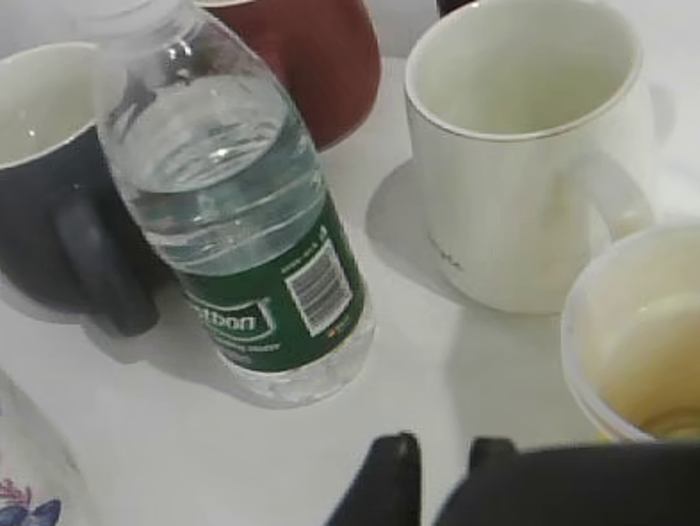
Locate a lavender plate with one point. I don't see a lavender plate.
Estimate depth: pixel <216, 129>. Roughly 24.5 cm from the viewpoint.
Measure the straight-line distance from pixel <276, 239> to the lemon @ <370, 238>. I can't spot any lemon.
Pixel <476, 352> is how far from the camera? Around 31.9 cm.
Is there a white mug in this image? yep
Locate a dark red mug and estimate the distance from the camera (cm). <287, 11>, 36.7 cm
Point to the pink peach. I can't answer that: there isn't a pink peach in the photo.
